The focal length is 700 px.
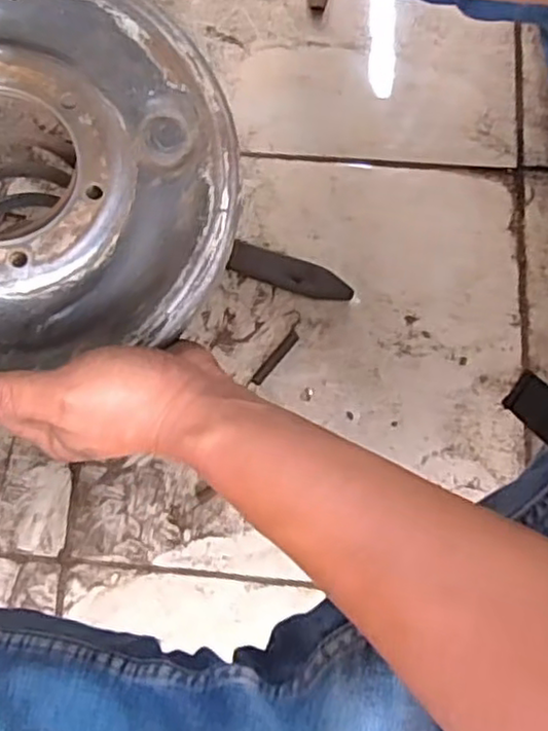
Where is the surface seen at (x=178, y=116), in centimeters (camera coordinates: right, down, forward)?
(-5.9, -15.2, 41.0)

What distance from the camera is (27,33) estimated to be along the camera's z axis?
39.4 centimetres

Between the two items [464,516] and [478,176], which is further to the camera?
[478,176]

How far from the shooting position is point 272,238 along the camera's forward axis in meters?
0.686

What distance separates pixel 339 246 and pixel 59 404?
16.88 inches

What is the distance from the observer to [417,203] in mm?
709

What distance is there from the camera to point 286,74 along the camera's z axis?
2.371 feet

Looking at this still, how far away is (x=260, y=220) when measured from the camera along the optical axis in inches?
27.12

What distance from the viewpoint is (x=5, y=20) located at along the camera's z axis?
390mm

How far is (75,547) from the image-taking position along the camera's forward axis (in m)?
0.632

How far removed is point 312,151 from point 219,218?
35.4 centimetres

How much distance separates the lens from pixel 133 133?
15.69 inches

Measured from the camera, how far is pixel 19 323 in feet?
1.206

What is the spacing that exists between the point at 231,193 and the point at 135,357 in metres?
0.120

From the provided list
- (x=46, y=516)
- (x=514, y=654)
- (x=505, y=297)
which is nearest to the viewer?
(x=514, y=654)

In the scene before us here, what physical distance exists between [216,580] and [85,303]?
0.343 metres

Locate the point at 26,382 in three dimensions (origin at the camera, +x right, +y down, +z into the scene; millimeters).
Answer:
(-116, 7, 318)

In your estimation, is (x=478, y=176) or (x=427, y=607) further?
(x=478, y=176)

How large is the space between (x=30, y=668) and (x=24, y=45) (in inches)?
13.44

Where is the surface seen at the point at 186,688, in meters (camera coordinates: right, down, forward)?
(-0.044, 0.152, 0.350)

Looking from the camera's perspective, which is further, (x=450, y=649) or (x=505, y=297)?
(x=505, y=297)

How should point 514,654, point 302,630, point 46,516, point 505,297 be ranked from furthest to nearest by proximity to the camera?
1. point 505,297
2. point 46,516
3. point 302,630
4. point 514,654

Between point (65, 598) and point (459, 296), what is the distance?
45.5 centimetres
